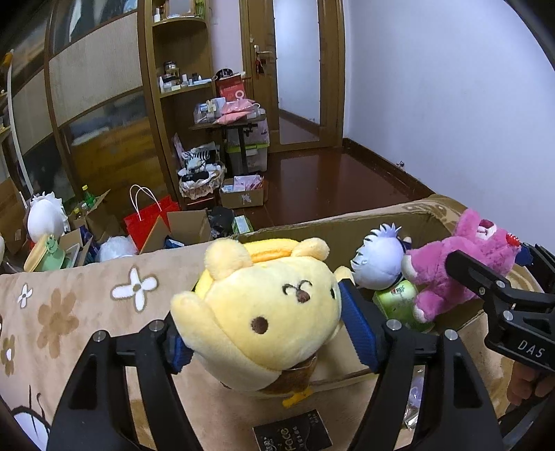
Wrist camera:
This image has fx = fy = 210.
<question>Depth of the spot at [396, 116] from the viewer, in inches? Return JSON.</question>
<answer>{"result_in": 48.5}</answer>
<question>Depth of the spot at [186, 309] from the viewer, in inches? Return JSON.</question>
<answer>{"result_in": 2.7}</answer>
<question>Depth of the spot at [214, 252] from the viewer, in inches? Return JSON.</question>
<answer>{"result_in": 3.4}</answer>
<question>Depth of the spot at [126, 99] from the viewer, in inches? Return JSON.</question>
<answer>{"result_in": 32.8}</answer>
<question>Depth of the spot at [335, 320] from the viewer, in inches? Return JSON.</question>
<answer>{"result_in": 3.7}</answer>
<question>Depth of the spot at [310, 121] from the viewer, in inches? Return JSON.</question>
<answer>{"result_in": 71.3}</answer>
